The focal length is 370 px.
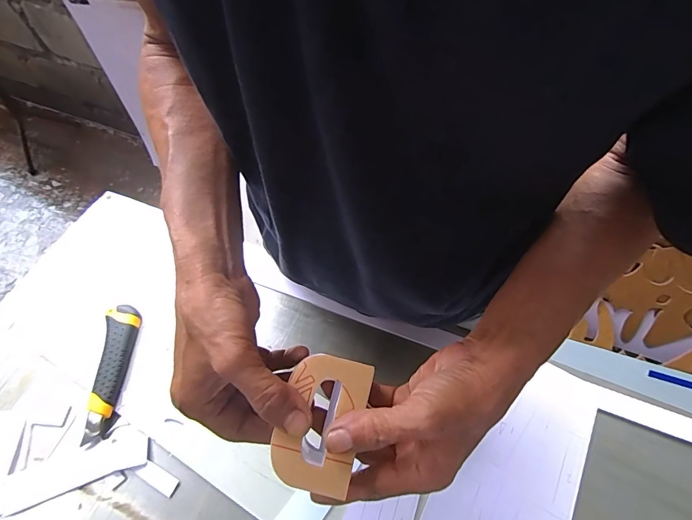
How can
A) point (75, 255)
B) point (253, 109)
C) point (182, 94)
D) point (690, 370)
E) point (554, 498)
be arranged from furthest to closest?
point (690, 370)
point (75, 255)
point (554, 498)
point (182, 94)
point (253, 109)

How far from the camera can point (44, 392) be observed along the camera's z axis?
453 millimetres

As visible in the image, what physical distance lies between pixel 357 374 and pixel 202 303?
0.370 ft

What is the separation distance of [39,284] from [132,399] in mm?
227

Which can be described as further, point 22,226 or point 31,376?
point 22,226

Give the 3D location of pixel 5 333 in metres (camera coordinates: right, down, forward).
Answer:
(-0.440, 0.095, 0.478)

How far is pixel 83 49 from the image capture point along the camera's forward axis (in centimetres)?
135.5

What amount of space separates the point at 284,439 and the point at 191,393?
0.068 meters

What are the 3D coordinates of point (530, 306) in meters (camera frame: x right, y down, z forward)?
(0.133, 0.034, 0.267)

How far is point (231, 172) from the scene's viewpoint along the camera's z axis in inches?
12.06

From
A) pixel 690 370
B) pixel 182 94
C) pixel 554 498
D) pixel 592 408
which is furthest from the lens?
pixel 690 370

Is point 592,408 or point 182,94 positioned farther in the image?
point 592,408

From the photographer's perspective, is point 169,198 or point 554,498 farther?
point 554,498

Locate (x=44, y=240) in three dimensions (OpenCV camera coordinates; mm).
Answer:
(-1152, -74, 1414)

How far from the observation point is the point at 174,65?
310mm

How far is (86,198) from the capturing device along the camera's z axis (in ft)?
5.104

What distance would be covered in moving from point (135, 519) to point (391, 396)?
0.322 m

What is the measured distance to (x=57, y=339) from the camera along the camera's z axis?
485 millimetres

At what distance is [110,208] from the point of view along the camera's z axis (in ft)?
1.947

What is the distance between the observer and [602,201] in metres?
0.292

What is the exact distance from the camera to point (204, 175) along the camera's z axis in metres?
0.289

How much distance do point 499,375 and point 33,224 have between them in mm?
1787

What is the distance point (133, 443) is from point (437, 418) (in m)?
0.376
